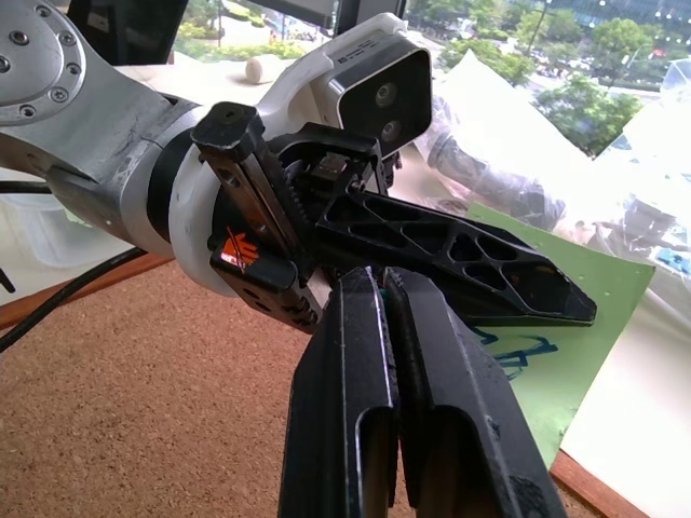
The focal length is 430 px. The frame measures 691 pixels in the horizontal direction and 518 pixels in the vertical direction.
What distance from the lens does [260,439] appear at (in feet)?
0.722

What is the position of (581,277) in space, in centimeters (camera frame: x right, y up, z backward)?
(6.8, -0.6, -11.9)

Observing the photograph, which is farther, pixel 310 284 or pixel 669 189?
pixel 669 189

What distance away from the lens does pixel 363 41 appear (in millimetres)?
141

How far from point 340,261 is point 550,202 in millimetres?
322

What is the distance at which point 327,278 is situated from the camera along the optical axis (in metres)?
0.136

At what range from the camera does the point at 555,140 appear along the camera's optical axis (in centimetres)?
40.1

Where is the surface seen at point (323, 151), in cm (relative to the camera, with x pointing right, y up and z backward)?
(-0.5, 3.3, -13.1)

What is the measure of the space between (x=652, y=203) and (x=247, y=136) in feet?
1.101

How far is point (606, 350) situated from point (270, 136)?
11.4 centimetres

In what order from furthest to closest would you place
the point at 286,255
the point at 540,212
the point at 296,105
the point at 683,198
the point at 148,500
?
the point at 540,212, the point at 683,198, the point at 148,500, the point at 296,105, the point at 286,255

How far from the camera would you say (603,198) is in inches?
13.51

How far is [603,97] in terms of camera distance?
2.016ft

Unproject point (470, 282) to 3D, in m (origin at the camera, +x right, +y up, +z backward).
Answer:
(0.033, -0.006, -0.108)

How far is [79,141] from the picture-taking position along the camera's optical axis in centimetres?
14.9

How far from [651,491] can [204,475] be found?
244mm

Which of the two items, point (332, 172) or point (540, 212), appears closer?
point (332, 172)

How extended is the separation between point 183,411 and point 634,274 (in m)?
0.212

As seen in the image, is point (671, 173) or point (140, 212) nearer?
point (140, 212)

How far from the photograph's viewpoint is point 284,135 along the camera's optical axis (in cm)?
13.2

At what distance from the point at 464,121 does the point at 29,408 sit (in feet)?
1.334

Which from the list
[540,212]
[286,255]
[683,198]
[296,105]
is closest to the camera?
[286,255]

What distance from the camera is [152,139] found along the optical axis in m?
0.150
